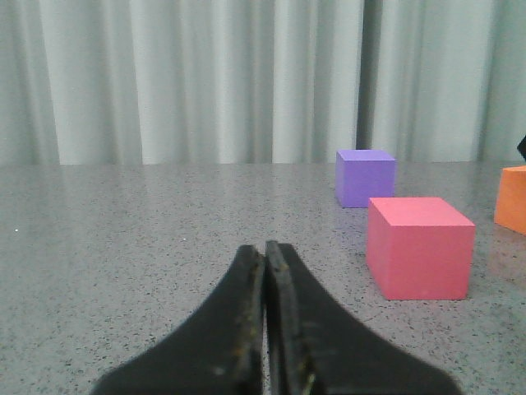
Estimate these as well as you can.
Query: I need the width of the red-pink block seen at (x=421, y=240).
Result: My estimate is 83 mm.
Query: Distance from the purple block seen at (x=366, y=172) to the red-pink block seen at (x=421, y=240)?
Result: My estimate is 197 mm.
Query: Is it the orange block seen at (x=510, y=210) or the red-pink block seen at (x=421, y=240) that's farther from the camera?
Result: The orange block is deeper.
